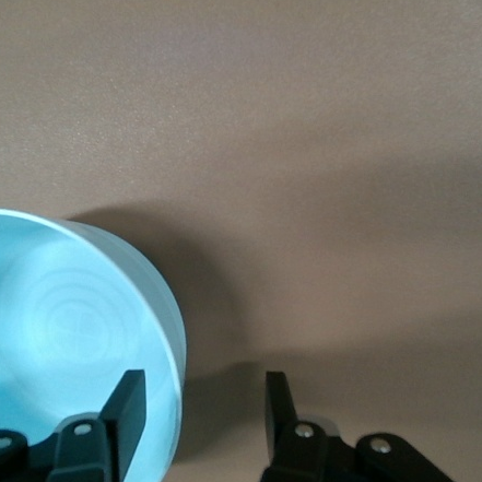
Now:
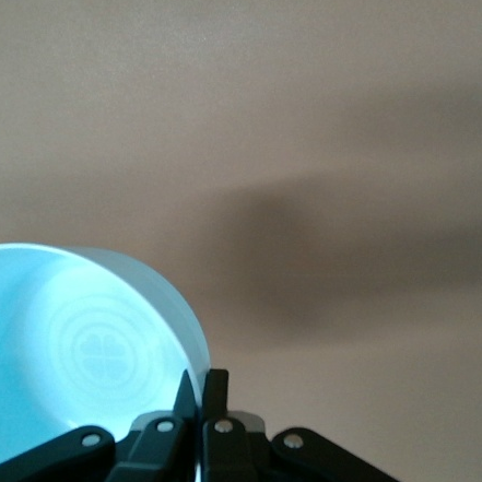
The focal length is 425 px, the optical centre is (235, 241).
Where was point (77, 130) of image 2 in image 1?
out of view
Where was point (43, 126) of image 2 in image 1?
out of view
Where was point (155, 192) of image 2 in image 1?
out of view
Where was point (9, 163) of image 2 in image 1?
out of view
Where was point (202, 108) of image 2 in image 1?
out of view
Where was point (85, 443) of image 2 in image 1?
on the gripper
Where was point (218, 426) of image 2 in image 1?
on the gripper
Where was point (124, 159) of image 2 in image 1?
out of view
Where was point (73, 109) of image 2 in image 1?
out of view
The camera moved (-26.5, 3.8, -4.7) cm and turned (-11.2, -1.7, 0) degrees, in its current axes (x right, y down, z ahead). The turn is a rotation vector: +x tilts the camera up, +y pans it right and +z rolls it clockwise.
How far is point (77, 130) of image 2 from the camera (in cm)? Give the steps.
Match in image 1: out of view, so can't triangulate
Estimated depth ≈ 28.6 cm
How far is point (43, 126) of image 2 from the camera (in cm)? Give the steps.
Match in image 1: out of view, so can't triangulate
Estimated depth ≈ 29.0 cm
